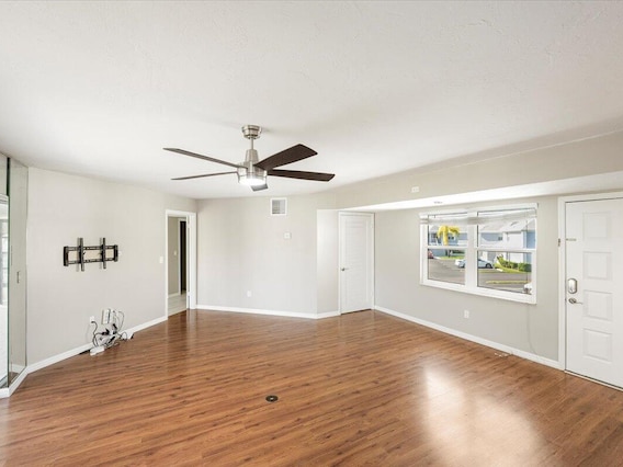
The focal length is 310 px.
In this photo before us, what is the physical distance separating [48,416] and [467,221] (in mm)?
5508

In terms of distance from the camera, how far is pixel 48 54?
1.39 m

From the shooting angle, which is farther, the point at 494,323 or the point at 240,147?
the point at 494,323

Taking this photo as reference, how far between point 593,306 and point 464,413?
2.10 m

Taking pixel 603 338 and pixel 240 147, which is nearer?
pixel 240 147

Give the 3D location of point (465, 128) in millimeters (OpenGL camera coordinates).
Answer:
(1175, 801, -2396)

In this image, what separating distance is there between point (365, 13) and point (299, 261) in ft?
17.0

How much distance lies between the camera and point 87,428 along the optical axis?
261cm

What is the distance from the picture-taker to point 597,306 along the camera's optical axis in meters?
3.54

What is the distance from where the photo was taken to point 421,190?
4109 mm

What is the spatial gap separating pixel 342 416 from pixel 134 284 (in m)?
4.07

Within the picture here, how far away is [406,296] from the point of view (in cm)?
599

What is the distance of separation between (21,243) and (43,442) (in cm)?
220

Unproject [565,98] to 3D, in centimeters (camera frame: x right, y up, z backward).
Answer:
(151, 81, -187)

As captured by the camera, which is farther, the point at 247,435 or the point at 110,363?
the point at 110,363

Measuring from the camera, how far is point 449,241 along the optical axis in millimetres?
5256

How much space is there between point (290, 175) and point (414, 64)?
141 cm

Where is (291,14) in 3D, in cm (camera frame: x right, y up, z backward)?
(-8, 81, -116)

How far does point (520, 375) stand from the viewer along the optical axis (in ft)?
11.9

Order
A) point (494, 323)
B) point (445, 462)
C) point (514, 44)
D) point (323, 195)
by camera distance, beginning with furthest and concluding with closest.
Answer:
point (323, 195) → point (494, 323) → point (445, 462) → point (514, 44)

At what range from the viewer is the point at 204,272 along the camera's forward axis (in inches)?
265

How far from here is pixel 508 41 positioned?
132 cm

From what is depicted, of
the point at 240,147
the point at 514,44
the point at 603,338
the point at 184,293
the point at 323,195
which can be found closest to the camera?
the point at 514,44
